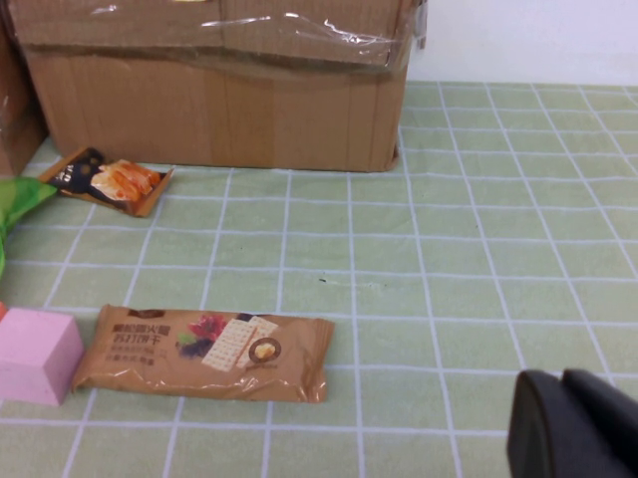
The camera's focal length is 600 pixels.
Prompt: If the image were displayed upside down on a monitor, which of the small dark snack packet located at 125,186 or the pink block located at 41,343 would a viewer see further up the screen?
Response: the pink block

Prompt: After a quarter turn counterclockwise, is the brown biscuit packet located at 224,356 above or below the small dark snack packet located at 125,186?
Response: above

Prompt: If a robot asked for the leftmost of the pink block located at 41,343 and the brown biscuit packet located at 224,356 picked the pink block located at 41,343, did it make a mistake?
Response: no

Prompt: Suppose the picture is shown in a mirror. Does the pink block located at 41,343 then appear on the left?
Response: no

